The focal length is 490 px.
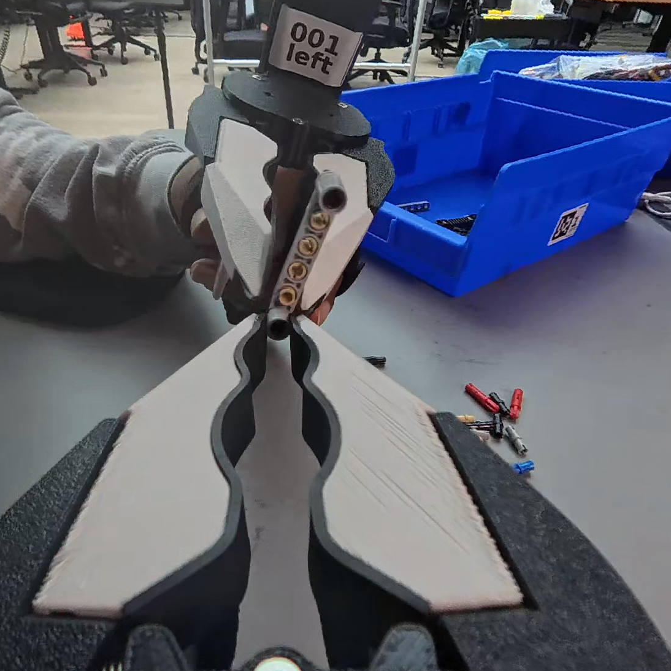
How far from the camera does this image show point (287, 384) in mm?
295

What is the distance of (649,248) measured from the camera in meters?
0.491

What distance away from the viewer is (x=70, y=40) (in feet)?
15.366

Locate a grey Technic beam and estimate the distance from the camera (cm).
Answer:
(303, 249), 14.3 cm

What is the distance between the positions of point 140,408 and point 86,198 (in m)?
0.274

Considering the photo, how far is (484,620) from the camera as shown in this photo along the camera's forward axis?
0.062 metres

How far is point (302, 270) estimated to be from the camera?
0.472 feet

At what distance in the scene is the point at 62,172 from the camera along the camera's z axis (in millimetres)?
315

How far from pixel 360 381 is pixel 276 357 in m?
0.213

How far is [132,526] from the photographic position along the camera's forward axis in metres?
0.069

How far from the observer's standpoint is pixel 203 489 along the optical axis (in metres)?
0.076

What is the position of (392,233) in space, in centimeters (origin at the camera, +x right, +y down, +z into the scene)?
(3.9, -7.6, 39.1)

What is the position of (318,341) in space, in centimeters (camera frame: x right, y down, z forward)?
(-0.5, 0.2, 12.0)
